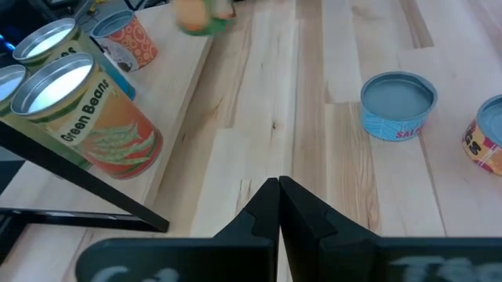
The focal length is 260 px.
- Check whether the green-and-orange can seen at x=70, y=100 measures more than 100 millimetres from side to side. Return a boolean.
= False
- Estimate the camera's range to the green-and-orange can seen at x=70, y=100. Report lengths in millimetres. Digits only.
= 179
